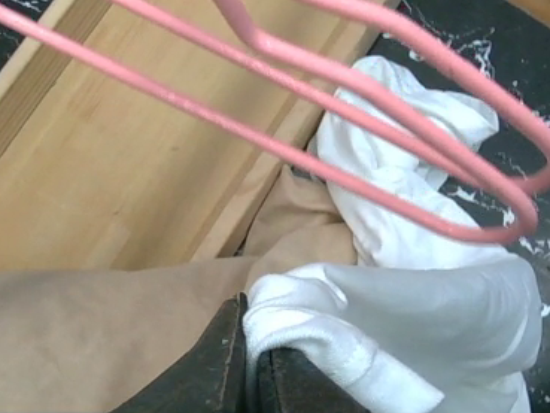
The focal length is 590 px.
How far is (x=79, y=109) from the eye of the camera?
519 millimetres

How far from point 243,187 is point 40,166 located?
0.192m

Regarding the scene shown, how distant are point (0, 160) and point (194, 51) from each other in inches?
7.75

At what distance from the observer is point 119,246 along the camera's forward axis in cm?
48.8

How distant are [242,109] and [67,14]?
0.168 meters

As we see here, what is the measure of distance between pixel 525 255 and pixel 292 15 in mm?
287

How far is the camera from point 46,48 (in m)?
0.498

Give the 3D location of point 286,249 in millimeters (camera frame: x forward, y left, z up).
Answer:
(439, -9, -33)

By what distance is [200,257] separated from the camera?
0.435 m

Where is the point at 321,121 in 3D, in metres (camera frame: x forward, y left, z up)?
(0.478, -0.037, 0.068)

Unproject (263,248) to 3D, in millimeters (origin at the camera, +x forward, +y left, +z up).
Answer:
(470, 10, -34)

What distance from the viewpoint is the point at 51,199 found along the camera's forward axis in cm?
50.1

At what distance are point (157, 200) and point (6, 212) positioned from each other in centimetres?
13.3

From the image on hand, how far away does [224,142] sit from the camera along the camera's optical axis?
507 millimetres

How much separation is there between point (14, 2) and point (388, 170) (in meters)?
0.388

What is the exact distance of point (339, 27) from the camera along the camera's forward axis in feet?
1.719

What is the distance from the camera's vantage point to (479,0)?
531mm

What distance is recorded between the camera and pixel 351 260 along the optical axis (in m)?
0.444
